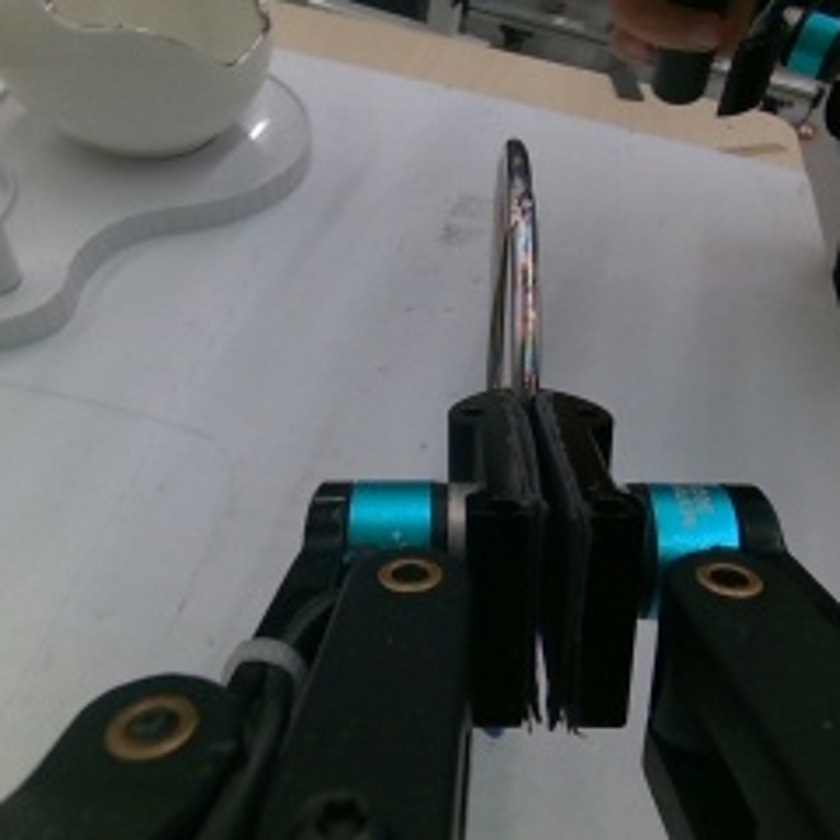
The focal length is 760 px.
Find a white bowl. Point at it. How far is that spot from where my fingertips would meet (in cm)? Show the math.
Where the fingertips would meet: at (513, 470), depth ≈ 11.4 cm
White bowl: at (141, 71), depth ≈ 33.1 cm
Ahead = object depth − fingertip depth = 33.1 − 11.4 = 21.7 cm
Right of the fingertips ≈ -14.4 cm
Down from the fingertips ≈ -16.0 cm
Distance = √(ahead² + right² + down²) = √(21.7² + (-14.4)² + (-16.0)²) = 30.6 cm
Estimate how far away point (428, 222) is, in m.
0.412
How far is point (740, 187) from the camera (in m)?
0.482
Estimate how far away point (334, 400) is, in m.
0.323
